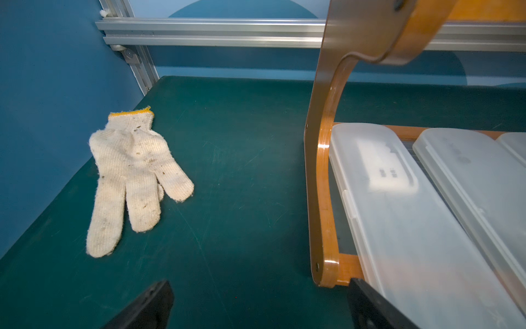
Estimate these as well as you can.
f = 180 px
Q: Robot, how far are your fingertips from the white glove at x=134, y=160?
A) 10.8 centimeters
B) 5.7 centimeters
C) 20.5 centimeters
A: C)
